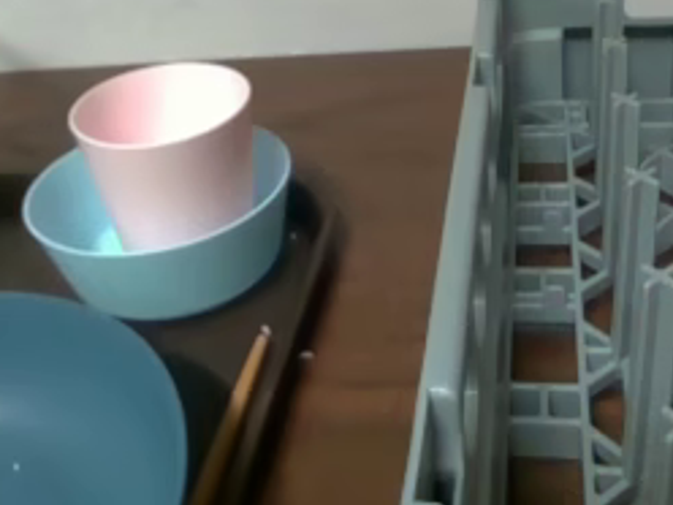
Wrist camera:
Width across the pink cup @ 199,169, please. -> roughly 6.7 cm
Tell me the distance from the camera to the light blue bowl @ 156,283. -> roughly 36.0 cm
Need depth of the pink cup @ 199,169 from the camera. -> roughly 35.0 cm
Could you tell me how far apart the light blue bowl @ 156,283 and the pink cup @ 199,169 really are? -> roughly 5.1 cm
